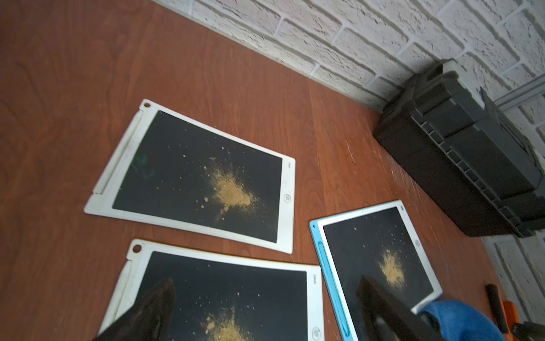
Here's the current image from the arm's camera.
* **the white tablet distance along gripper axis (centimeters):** 8.8
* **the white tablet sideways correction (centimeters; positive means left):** +5.3
